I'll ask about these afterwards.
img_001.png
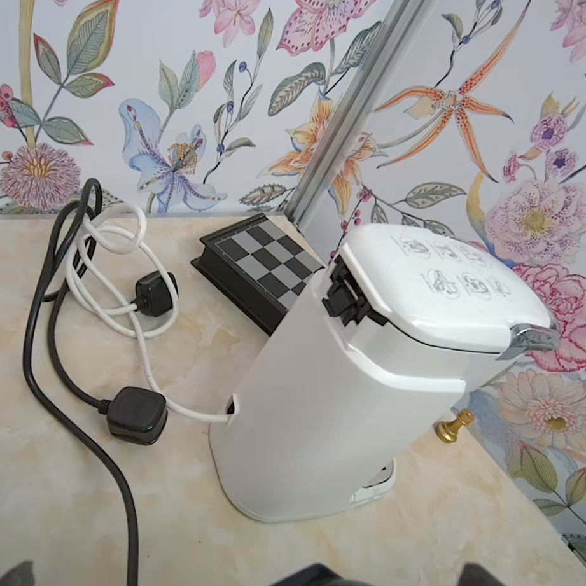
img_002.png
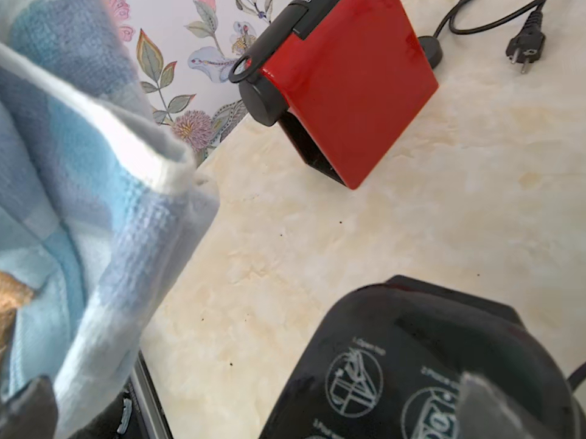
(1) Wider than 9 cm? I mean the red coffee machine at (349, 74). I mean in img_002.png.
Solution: yes
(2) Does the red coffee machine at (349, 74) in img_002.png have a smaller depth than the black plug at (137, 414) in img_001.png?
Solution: no
